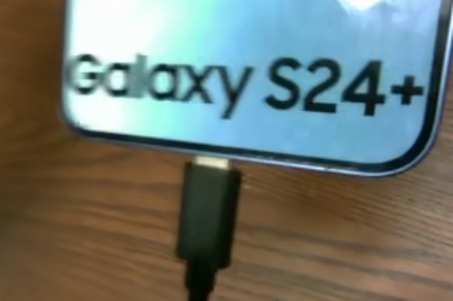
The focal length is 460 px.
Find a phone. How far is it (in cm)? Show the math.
Position in the image: (262, 27)
Opposite edges: (66, 47), (452, 47)
Size in pixels = 452 - 66 = 386 px
True size ~ 7.2 cm
Depth = focal length * true size / size in pixels = 460 * 7.2 / 386 = 8.6 cm
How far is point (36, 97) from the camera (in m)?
0.356
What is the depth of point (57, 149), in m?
0.334
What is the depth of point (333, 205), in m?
0.240
